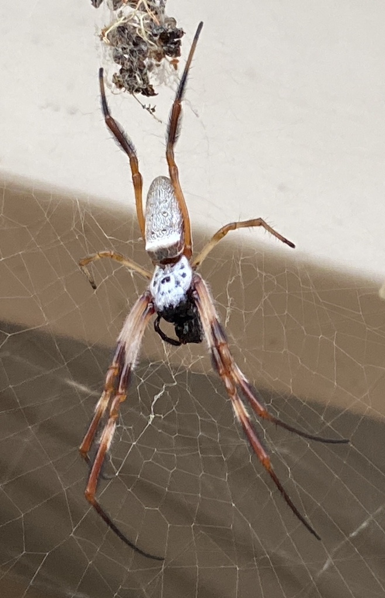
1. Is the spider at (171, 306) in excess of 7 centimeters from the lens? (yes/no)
yes
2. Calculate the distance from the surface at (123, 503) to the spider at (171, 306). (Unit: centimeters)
approximately 6.1 centimeters
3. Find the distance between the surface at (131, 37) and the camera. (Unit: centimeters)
approximately 15.8 centimeters
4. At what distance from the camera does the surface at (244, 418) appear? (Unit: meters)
approximately 0.138 meters
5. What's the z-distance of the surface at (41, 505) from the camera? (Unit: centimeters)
approximately 19.1 centimeters
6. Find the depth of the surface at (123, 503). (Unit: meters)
approximately 0.188 meters
